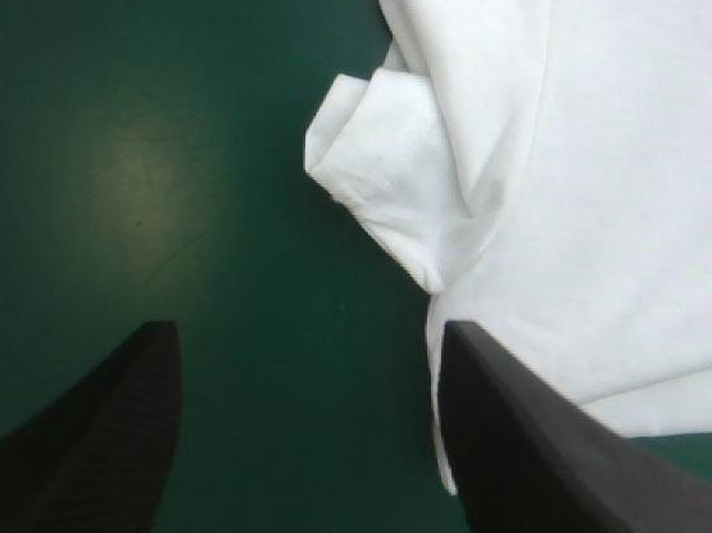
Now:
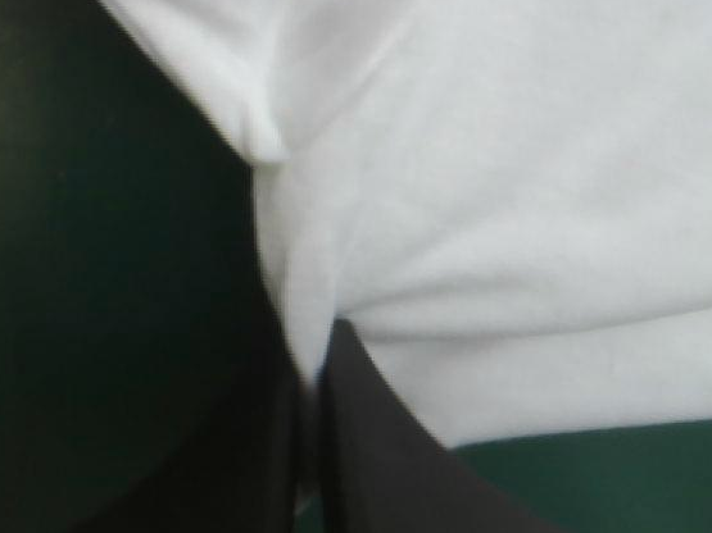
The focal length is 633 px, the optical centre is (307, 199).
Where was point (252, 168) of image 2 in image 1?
[429, 295]
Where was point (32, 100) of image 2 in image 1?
[336, 270]
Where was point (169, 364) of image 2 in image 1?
[395, 391]
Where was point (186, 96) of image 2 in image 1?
[399, 265]
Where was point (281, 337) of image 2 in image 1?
on the gripper
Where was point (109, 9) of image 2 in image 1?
[369, 233]
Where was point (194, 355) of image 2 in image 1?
[407, 387]
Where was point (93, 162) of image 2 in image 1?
[360, 295]
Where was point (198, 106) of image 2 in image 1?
[405, 270]
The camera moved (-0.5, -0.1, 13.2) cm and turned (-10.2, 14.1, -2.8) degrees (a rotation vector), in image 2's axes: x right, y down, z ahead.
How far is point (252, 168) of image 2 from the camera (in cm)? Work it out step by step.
Same point in image 1: (429, 295)
Lens distortion: small
With the camera's turn undone = (429, 295) rotated by (10.2, -14.1, 2.8) degrees = (269, 182)
Disparity in x = 269 − 252 = 17 px
Pixels from centre = 269 − 307 = -38 px
Depth = (focal length × move right − pixels from centre × move ahead) / disparity = (633 × (-0.5) − (-38) × 13.2) / 17 = (-316.5 − (-501.6)) / 17 = 185.1 / 17 = 10.9 cm
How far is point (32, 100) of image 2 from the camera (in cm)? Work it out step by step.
Same point in image 1: (336, 270)
Lens distortion: small
With the camera's turn undone = (336, 270) rotated by (10.2, -14.1, 2.8) degrees = (178, 154)
Disparity in x = 178 − 32 = 146 px
Pixels from centre = 178 − 307 = -129 px
Depth = (focal length × move right − pixels from centre × move ahead) / disparity = (633 × (-0.5) − (-129) × 13.2) / 146 = (-316.5 − (-1702.8)) / 146 = 1386.3 / 146 = 9.5 cm
